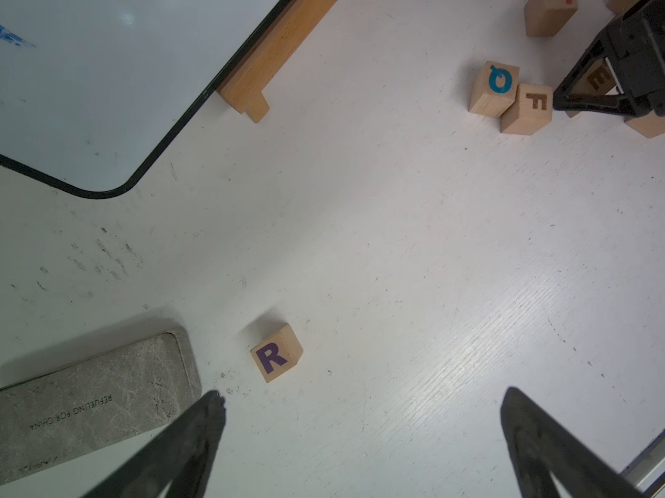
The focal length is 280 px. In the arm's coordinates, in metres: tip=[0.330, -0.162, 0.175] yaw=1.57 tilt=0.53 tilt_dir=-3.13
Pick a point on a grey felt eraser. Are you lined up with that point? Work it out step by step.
Grey felt eraser: pixel (86, 405)
Spot straight below the gripper: (366, 315)
Gap right in the picture: about -0.224 m
Gap up in the picture: about -0.059 m
Picture right, in the arm's axes = (cos(yaw), sin(yaw)) = (cos(1.57), sin(1.57)) = (0.001, 1.000)
Picture up, in the arm's axes = (-sin(yaw), cos(yaw)) = (-1.000, 0.001)
Move = gap right * picture right + gap up * picture up = -0.224 * (0.001, 1.000) + (-0.059) * (-1.000, 0.001) = (0.059, -0.224) m
Target = tip + move = (0.330, -0.162) + (0.059, -0.224) = (0.389, -0.386) m
Length of the move = sqrt(0.059^2 + (-0.224)^2) = 0.232 m
Lined up (within 0.02 m)? 0.232 >= 0.02, so no
